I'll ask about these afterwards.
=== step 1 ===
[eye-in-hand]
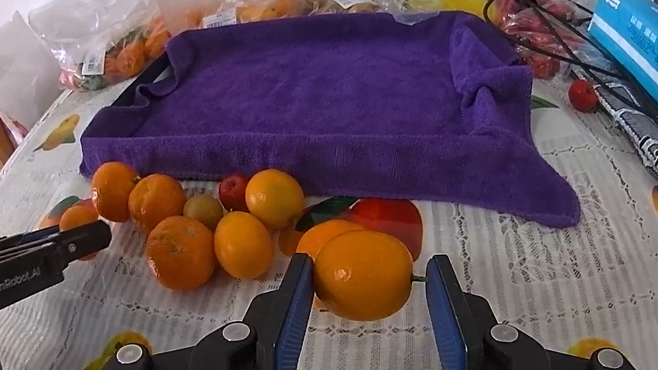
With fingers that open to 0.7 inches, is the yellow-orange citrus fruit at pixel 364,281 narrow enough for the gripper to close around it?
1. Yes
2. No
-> 2
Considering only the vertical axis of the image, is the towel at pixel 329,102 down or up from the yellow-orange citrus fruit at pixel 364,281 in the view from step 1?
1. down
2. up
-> 2
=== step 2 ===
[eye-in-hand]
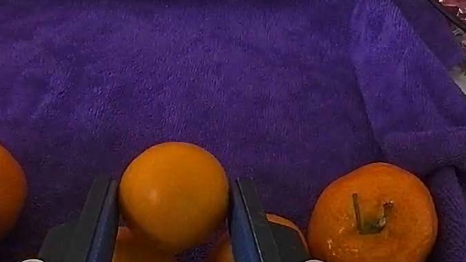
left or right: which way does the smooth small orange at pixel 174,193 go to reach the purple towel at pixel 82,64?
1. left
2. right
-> 1
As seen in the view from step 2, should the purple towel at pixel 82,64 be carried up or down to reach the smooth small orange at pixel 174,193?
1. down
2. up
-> 1
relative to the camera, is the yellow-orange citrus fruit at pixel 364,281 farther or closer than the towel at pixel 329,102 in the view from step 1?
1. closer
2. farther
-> 1
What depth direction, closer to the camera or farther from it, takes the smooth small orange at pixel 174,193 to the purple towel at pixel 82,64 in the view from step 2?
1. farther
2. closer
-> 1
